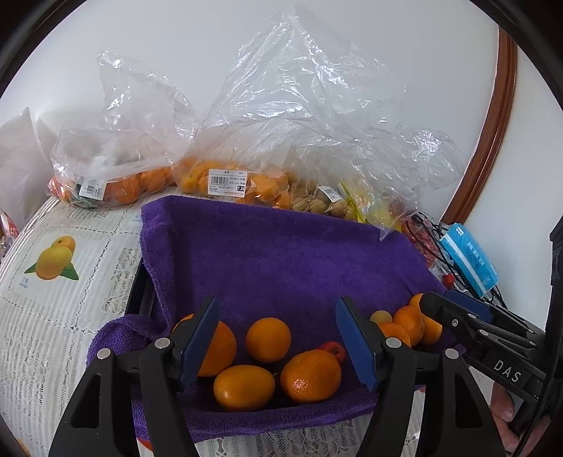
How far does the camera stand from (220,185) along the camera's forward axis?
0.936 feet

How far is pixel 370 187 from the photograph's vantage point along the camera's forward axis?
261 mm

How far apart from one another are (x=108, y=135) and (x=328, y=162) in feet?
0.891

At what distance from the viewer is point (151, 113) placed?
0.150m

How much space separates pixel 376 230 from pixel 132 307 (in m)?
0.296

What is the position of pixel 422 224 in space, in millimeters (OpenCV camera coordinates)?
(277, -38, 349)

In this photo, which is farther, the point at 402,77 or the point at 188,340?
the point at 402,77

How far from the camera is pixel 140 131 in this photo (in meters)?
0.157

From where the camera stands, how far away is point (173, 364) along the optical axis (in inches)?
2.54

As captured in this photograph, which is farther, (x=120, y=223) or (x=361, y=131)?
(x=120, y=223)

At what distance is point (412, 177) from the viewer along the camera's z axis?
0.557 ft

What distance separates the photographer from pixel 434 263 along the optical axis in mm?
317

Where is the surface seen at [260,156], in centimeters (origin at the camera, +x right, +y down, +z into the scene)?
(-2.2, -10.9, 25.4)

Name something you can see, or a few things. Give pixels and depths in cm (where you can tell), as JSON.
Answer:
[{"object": "purple towel", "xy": [282, 253], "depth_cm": 24.3}, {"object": "small red fruit", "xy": [334, 350]}]

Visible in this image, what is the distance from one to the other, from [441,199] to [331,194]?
45.5 centimetres

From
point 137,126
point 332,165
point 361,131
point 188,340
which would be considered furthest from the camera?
point 332,165

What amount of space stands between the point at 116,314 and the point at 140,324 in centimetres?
5.5

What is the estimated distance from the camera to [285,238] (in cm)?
25.7
